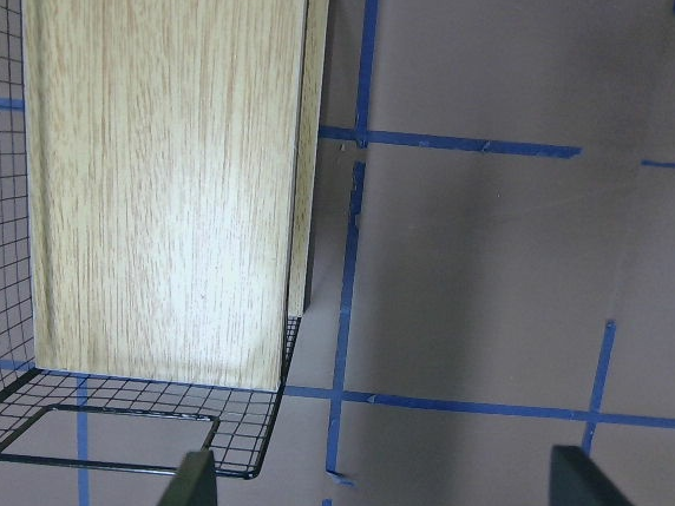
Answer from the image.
Input: What depth would a depth sensor at the camera report for the point at (546,63)? A rough figure will do. Reply in plain English.
Output: I'd say 45cm.
Input: Work out how far the point at (336,201) is from the camera's viewpoint. A rough figure will do. Reply in plain English.
Output: Estimated at 47cm.
Input: What's the depth to the point at (145,478)? A rough figure will do. Reply in plain English.
Output: Roughly 53cm.
Input: What depth would a depth sensor at the camera report for the point at (464,277)? A rough figure will do. Reply in plain English.
Output: Roughly 48cm from the viewpoint.
Input: How far is the point at (394,30) beyond the point at (48,38) as seen from the camera? A rough figure will do. Reply in plain English.
Output: The point at (394,30) is 12cm farther back.
Input: How far does the point at (415,63) lie from the point of view of this shot? A rough figure will do. Reply in plain English.
Output: Close to 45cm.
